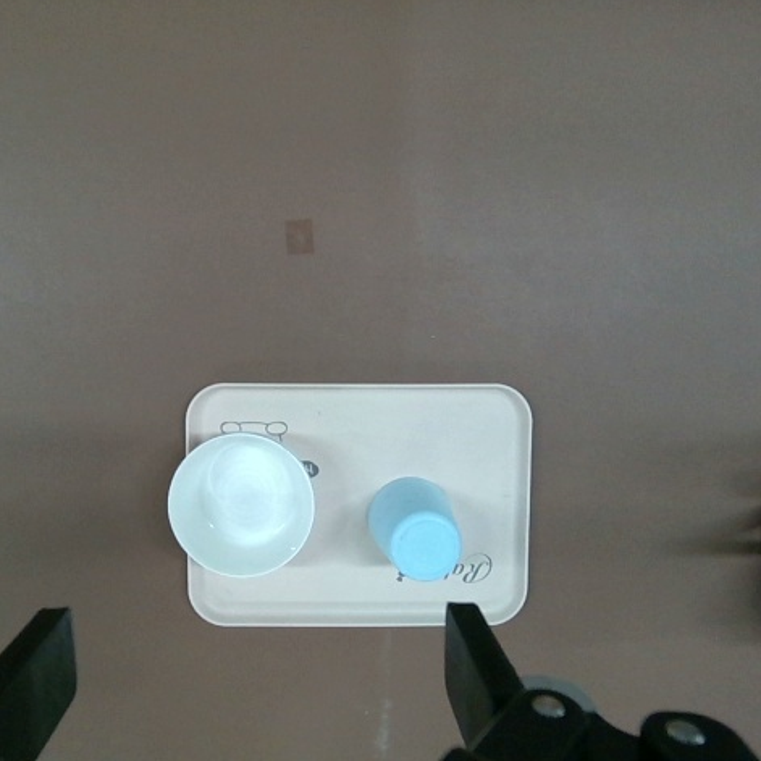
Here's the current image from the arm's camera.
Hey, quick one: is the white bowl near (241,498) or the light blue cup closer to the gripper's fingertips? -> light blue cup
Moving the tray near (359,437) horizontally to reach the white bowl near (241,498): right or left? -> left
